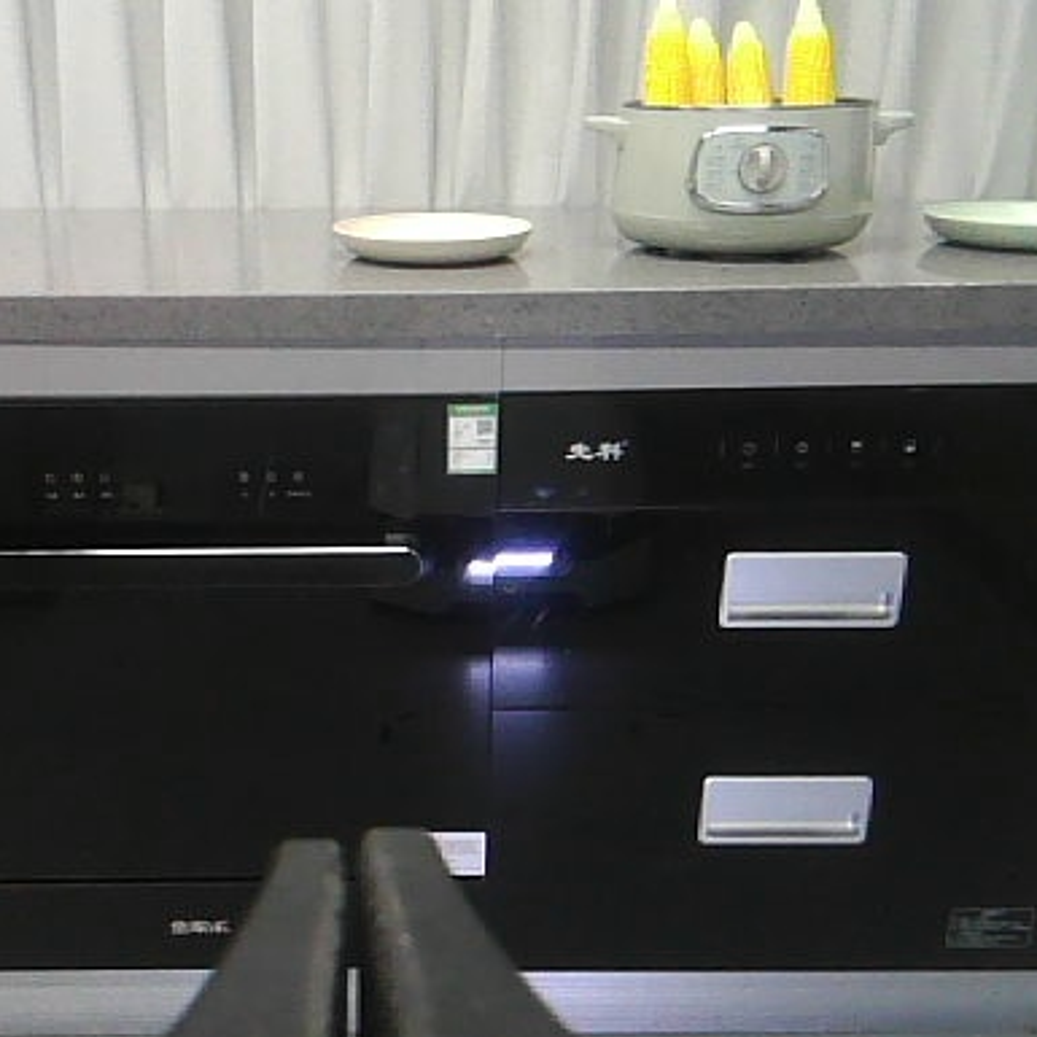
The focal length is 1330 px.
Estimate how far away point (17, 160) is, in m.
1.686
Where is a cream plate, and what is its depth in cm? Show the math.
Pixel: (488, 243)
Opposite edges: (340, 239), (526, 239)
Size in pixels = 526 - 340 = 186 px
Real size ≈ 17.3 cm
Distance from the camera = focal length · real size / size in pixels = 1330 · 17.3 / 186 = 123.7 cm
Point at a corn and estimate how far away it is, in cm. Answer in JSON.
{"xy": [812, 79], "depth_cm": 127.4}
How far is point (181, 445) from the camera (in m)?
1.178
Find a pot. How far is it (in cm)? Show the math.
Pixel: (715, 181)
Opposite edges: (750, 110), (751, 253)
Size in pixels = √((751 - 750)² + (253 - 110)²) = 143 px
Real size ≈ 12.2 cm
Distance from the camera = focal length · real size / size in pixels = 1330 · 12.2 / 143 = 113.5 cm
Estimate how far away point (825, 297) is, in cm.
110.7
